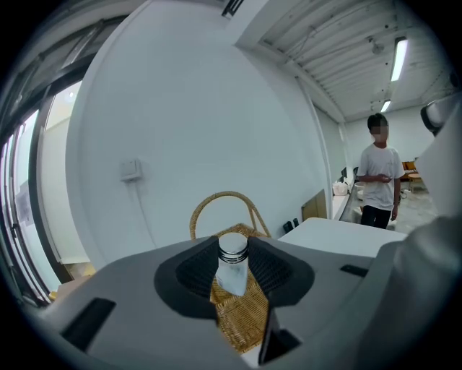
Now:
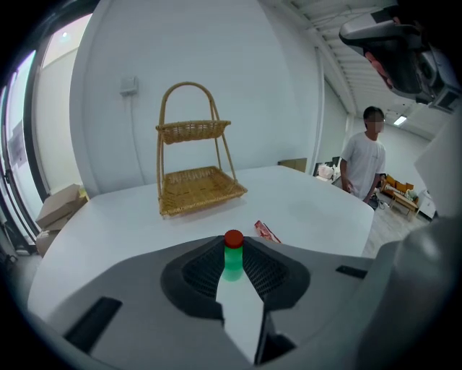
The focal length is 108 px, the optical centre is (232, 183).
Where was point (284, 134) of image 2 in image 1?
[299, 177]
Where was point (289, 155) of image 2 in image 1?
[308, 194]
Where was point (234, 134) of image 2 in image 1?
[256, 198]
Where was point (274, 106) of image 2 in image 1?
[285, 154]
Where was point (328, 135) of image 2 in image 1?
[330, 153]
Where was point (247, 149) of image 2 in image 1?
[271, 208]
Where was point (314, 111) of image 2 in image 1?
[316, 140]
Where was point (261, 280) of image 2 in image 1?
on the gripper
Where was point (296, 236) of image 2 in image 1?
out of view
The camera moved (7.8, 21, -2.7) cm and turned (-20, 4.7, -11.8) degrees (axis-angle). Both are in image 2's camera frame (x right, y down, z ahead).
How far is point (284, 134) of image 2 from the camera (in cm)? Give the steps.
In image 1: (299, 177)
Lens distortion: too large to triangulate
Depth by eye ≈ 88.9 cm
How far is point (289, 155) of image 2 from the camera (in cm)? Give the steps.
In image 1: (308, 194)
Lens distortion: too large to triangulate
Depth by eye ≈ 103.2 cm
